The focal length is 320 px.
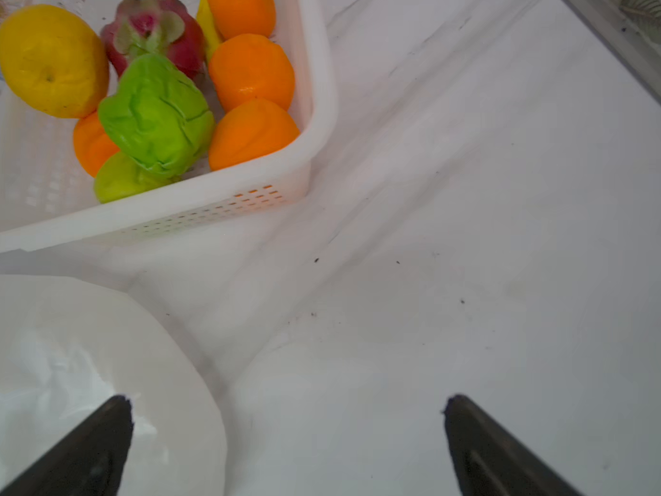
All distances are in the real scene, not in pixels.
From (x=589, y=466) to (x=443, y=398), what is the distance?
71 millimetres

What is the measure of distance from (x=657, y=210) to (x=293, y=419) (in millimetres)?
259

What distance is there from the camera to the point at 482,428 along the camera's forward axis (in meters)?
0.086

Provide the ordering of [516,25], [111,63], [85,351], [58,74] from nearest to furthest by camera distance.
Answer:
[85,351]
[58,74]
[111,63]
[516,25]

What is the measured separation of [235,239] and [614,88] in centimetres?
30.1

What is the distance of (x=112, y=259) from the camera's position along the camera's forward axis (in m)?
0.281

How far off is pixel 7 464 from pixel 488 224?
1.004 feet

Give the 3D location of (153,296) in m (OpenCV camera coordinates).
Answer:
(-0.155, 0.039, 0.262)

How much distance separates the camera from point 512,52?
280mm

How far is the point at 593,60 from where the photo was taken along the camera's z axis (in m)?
0.267

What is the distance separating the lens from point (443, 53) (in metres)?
0.292

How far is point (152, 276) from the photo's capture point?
0.269 metres

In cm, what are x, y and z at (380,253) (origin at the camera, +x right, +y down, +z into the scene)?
(3.5, 0.3, 24.5)

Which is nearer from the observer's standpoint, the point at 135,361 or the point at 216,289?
the point at 135,361

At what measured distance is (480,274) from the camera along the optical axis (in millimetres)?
231

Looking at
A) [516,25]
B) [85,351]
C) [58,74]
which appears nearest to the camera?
[85,351]

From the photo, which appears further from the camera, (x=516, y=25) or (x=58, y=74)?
(x=516, y=25)

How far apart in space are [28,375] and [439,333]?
0.239m

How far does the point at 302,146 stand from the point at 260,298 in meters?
0.130

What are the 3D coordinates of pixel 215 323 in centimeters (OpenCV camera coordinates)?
(-9.2, 5.6, 24.7)

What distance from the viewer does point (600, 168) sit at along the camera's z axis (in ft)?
0.790

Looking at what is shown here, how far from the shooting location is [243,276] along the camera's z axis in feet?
0.840
